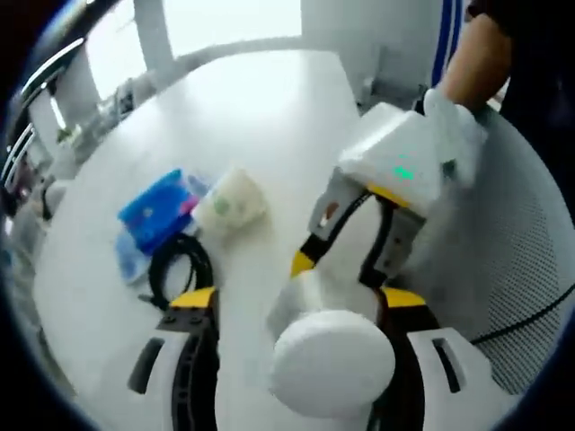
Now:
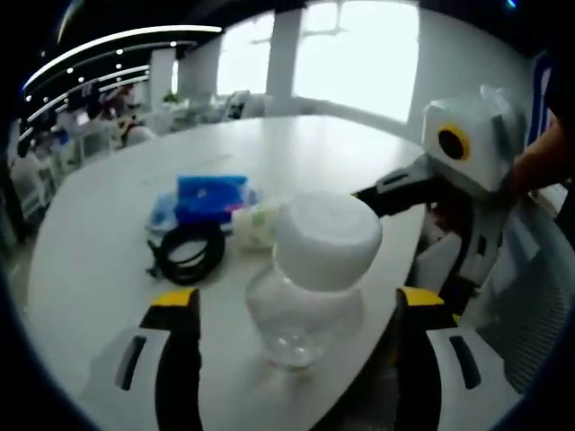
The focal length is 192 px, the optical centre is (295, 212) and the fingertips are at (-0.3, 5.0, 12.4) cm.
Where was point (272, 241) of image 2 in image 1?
[245, 217]
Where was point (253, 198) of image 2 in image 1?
[197, 184]
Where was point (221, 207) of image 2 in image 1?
[175, 213]
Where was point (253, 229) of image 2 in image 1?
[222, 217]
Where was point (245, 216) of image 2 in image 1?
[206, 210]
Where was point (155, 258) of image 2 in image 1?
[158, 306]
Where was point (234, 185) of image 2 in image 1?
[172, 183]
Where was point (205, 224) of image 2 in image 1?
[171, 238]
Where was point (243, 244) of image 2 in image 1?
[221, 236]
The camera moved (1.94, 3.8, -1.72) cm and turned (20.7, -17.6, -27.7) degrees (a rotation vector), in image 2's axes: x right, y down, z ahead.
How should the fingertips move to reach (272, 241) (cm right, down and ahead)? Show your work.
Match in image 1: (245, 217)
Lens distortion: small
Without the rotation = (245, 217) rotated by (-20.7, 17.6, 27.7) degrees = (289, 276)
Parallax in y = 276 - 241 = 35 px
Pixels from centre = 276 - 212 = 64 px
Depth = (focal length · move down - pixels from centre · move ahead) / parallax = (192 · 3.8 - 64 · (-1.72)) / 35 = (729.6 - (-110.08)) / 35 = 839.68 / 35 = 24.0 cm
Right of the camera ≈ -2.9 cm
Down from the camera ≈ 3.8 cm
From the fingertips = (right, down, depth) - fingertips = (-2.9, 3.8, 24.0) - (-0.3, 5.0, 12.4) = (-2.6, -1.2, 11.6) cm
If I closed now, would that point be between the fingertips? no
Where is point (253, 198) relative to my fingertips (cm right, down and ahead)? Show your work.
Match in image 1: (197, 184)
Lens distortion: too large to triangulate
Depth by eye ≈ 34.5 cm
Right of the camera = (x - centre x) · depth / focal length = (253 - 295) · 34.5 / 192 = -7.5 cm
Down from the camera = (y - centre y) · depth / focal length = (198 - 212) · 34.5 / 192 = -2.5 cm
From the fingertips = (right, down, depth) - fingertips = (-7.5, -2.5, 34.5) - (-0.3, 5.0, 12.4) = (-7.2, -7.5, 22.1) cm
If I closed now, would that point be between the fingertips? no
